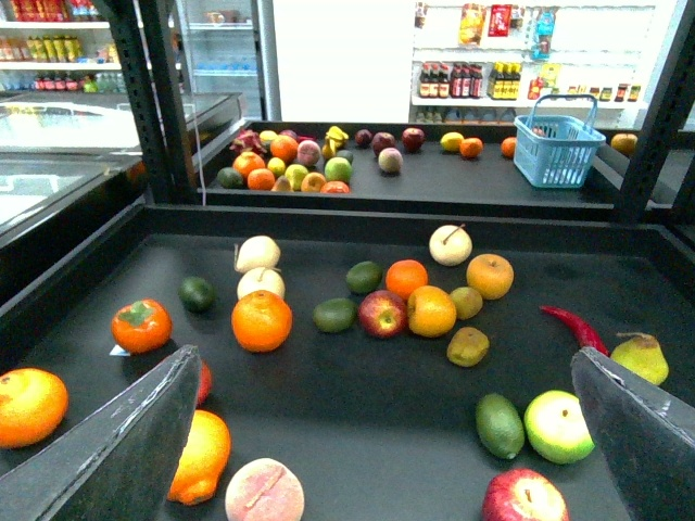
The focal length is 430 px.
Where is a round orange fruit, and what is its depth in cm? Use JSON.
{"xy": [32, 405], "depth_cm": 53.3}
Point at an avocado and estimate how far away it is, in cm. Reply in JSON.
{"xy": [498, 424], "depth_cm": 53.6}
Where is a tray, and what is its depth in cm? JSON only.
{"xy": [358, 417], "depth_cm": 60.1}
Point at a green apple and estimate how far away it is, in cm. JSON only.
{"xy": [559, 427], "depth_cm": 51.9}
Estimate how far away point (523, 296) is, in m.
0.836
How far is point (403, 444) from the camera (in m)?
0.563
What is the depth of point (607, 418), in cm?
8.9
